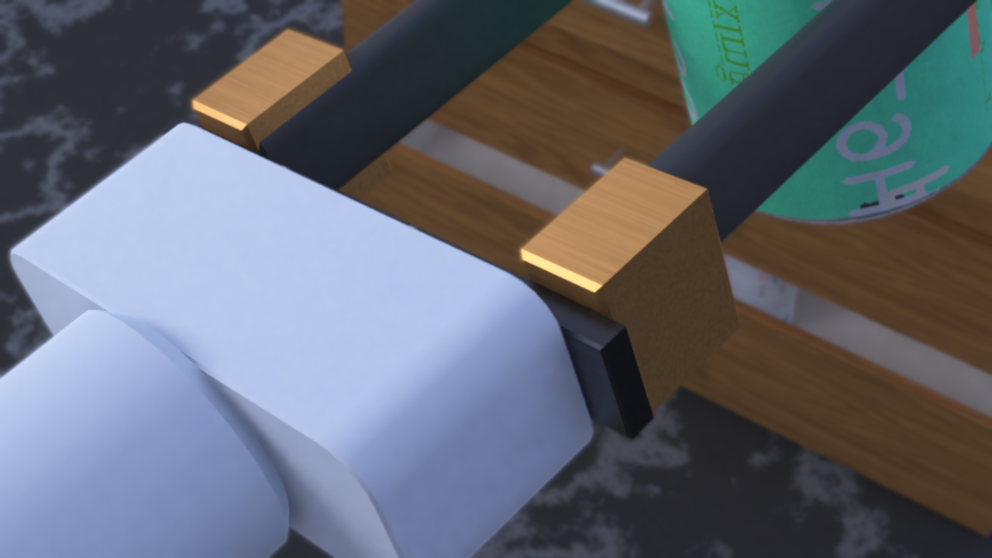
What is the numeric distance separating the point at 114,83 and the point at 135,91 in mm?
30

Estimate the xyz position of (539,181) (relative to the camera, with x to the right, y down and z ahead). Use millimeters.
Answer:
(45, -103, 1832)

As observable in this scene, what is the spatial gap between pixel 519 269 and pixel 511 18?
4.337 feet

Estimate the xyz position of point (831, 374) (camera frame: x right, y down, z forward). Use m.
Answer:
(0.290, 0.083, 1.500)

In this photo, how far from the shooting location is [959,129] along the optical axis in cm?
35.4

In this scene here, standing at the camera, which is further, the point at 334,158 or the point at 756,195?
the point at 334,158

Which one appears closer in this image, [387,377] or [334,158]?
[387,377]

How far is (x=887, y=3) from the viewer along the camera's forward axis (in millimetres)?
304

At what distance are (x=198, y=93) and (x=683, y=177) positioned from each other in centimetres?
173.0

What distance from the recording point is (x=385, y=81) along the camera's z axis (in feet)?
1.094

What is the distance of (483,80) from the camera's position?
62.90 inches

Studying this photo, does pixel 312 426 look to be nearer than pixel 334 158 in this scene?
Yes

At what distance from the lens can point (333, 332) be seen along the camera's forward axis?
25.9 centimetres

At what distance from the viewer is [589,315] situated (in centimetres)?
25.9

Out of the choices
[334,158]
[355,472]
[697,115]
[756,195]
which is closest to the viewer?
[355,472]

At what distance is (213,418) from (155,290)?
0.102 ft

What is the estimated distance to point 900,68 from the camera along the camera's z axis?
0.314 m

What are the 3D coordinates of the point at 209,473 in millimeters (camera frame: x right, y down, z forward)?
(-42, 29, 257)

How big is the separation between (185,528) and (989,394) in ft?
4.781

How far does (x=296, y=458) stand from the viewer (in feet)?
0.838

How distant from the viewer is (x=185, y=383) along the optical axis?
0.258m

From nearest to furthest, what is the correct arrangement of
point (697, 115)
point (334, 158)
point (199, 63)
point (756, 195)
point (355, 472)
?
point (355, 472) < point (756, 195) < point (334, 158) < point (697, 115) < point (199, 63)

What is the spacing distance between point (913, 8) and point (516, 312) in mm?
105
